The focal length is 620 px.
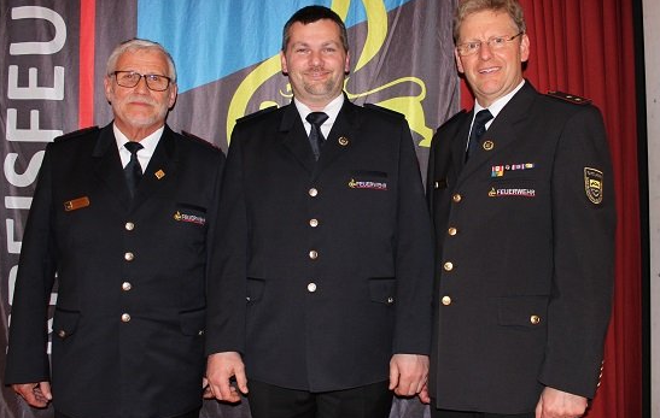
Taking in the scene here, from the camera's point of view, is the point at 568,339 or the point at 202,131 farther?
the point at 202,131

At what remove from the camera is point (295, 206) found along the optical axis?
6.70ft

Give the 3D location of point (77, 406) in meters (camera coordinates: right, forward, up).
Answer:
(-0.84, 2.07, -0.66)

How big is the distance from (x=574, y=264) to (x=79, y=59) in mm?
2359

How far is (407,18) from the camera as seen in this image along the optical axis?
2853mm

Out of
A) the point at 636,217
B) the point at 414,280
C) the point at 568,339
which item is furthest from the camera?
the point at 636,217

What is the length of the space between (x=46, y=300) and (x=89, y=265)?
9.8 inches

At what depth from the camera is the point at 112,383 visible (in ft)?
6.78

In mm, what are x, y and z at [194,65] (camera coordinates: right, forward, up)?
(-631, 2909, 671)

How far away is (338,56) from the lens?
7.08 feet

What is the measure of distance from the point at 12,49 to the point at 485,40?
7.18 feet

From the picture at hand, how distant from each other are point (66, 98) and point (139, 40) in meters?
0.77

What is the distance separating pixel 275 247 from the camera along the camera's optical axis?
203cm

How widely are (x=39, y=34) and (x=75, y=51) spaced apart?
0.60ft

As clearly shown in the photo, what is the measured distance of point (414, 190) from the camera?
207 centimetres

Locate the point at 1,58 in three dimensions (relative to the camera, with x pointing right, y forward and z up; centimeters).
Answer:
(-154, 291, 71)

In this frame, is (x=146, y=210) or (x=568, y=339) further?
(x=146, y=210)

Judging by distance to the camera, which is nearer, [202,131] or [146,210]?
[146,210]

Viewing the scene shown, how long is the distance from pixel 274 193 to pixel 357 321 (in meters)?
0.50

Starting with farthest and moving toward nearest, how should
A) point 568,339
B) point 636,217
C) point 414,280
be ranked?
point 636,217 → point 414,280 → point 568,339

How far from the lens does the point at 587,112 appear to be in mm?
1813

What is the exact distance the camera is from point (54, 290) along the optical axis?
292cm

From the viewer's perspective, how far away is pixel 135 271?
2.09 metres
